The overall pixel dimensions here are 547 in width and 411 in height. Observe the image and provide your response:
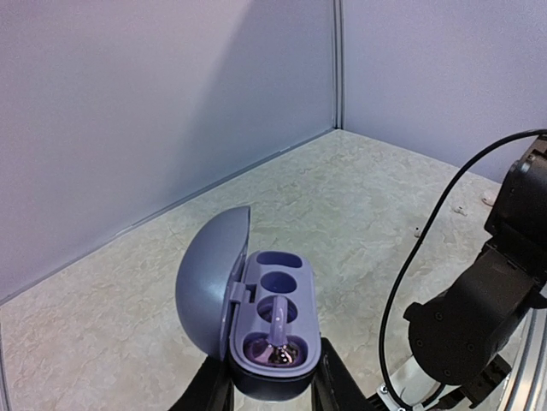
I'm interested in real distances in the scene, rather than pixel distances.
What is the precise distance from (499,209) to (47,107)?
0.640 metres

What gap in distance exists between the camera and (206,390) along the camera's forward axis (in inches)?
2.46

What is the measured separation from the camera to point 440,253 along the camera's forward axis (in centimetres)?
45.9

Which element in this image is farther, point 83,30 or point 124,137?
point 124,137

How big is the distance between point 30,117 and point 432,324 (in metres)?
0.622

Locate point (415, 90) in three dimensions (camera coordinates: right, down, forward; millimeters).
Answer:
(442, -340, 772)

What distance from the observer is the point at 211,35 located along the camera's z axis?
0.584 metres

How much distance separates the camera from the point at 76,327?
377 mm

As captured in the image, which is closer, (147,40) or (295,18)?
(147,40)

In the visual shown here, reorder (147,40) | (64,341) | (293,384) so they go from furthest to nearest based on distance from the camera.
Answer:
(147,40)
(64,341)
(293,384)

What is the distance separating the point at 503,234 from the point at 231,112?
25.84 inches

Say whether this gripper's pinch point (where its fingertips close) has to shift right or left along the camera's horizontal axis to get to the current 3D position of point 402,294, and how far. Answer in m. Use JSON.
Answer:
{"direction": "right", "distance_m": 0.201}

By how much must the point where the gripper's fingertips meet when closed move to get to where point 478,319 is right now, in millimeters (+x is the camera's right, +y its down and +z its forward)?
(105, 7, 21)

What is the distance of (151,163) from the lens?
606 mm

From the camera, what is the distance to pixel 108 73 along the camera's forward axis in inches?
18.25

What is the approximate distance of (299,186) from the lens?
2.249ft

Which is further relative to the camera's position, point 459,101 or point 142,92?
point 459,101

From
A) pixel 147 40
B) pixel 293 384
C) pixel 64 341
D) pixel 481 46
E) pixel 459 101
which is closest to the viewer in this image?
pixel 293 384

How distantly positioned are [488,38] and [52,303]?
1160 millimetres

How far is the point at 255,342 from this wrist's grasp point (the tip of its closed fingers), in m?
0.021

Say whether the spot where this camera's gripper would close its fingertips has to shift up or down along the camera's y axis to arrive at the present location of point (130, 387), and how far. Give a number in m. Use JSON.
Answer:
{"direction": "down", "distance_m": 0.194}

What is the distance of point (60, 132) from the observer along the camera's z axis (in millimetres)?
438

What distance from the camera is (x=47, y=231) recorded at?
1.562ft

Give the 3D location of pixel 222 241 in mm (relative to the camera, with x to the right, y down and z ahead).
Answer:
(-14, 12, 85)

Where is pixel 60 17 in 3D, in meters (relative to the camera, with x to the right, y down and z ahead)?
(-0.376, -0.328, 0.352)

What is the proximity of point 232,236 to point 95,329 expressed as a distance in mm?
441

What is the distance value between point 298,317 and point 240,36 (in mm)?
711
